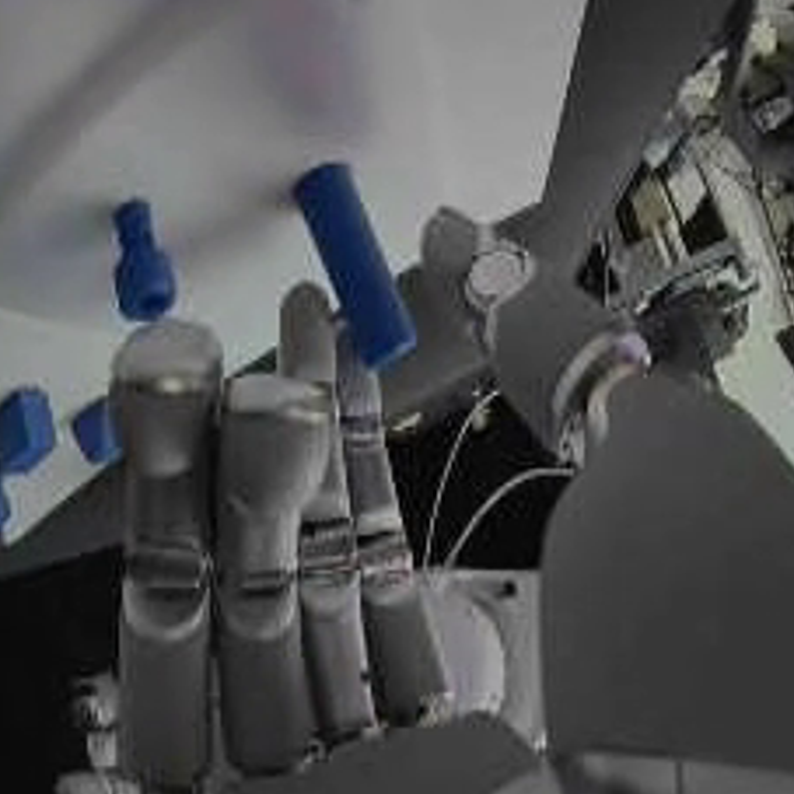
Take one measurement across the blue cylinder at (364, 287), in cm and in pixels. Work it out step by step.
True size ≈ 4.5 cm
Endpoints: (318, 170), (393, 359)
Size in the image = √((393 - 318)² + (359 - 170)²) = 203 px
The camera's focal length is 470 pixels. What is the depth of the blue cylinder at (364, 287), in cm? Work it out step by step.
Depth = focal length · true size / size in the image = 470 · 4.5 / 203 = 10.4 cm
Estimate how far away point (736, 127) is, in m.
1.95
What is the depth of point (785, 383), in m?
2.53
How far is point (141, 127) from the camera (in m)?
0.07
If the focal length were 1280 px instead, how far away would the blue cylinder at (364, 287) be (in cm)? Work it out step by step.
Depth = focal length · true size / size in the image = 1280 · 4.5 / 203 = 28.4 cm
